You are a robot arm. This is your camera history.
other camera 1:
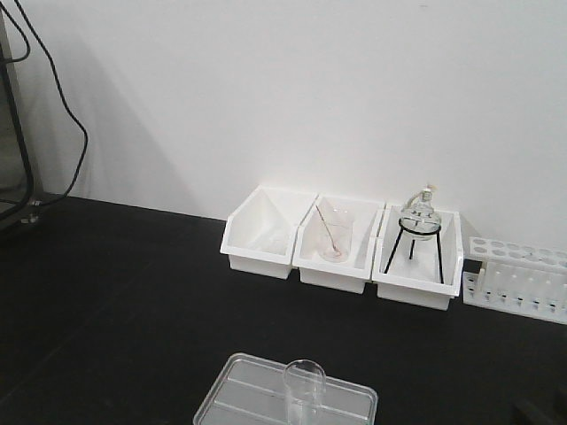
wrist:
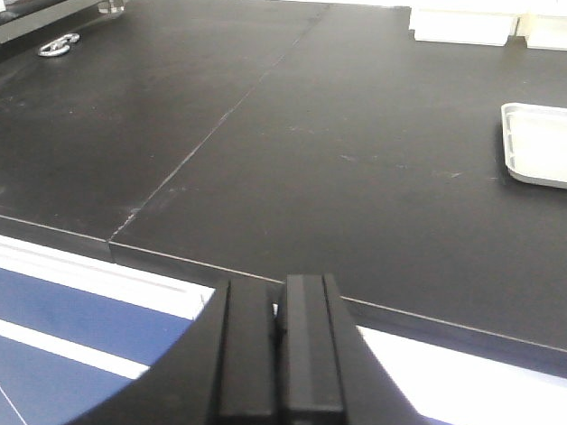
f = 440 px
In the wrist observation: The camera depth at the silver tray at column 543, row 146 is 42.8 centimetres.
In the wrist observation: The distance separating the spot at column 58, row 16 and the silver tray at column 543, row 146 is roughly 73.6 centimetres.
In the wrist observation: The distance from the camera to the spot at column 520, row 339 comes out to 26.5 centimetres.
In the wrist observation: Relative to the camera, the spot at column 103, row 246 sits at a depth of 34.7 centimetres.
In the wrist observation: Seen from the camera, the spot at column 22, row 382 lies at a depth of 67.5 centimetres.
